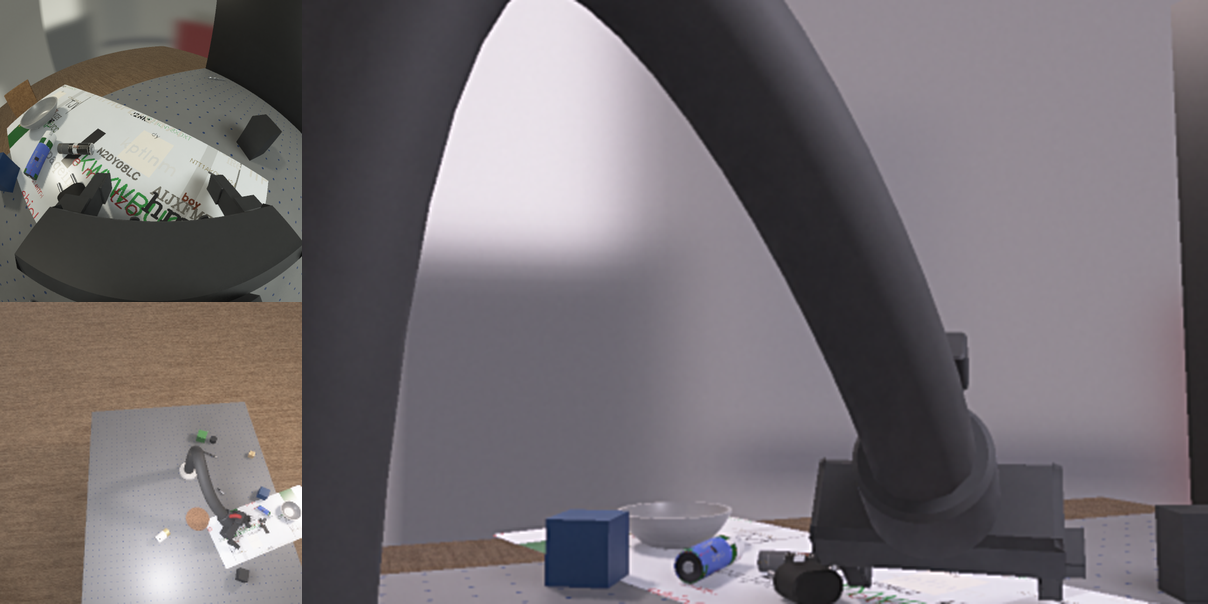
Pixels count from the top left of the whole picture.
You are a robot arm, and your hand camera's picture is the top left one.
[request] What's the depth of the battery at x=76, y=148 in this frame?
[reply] I'd say 14.1cm.
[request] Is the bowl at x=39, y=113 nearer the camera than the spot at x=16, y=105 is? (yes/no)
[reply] Yes.
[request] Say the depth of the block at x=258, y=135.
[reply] That's 12.7cm.
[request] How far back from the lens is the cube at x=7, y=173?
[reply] Maybe 10.5cm.
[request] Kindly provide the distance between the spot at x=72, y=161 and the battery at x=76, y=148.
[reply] Straight line: 1.9cm.
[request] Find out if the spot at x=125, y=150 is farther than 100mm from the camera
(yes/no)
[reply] Yes.
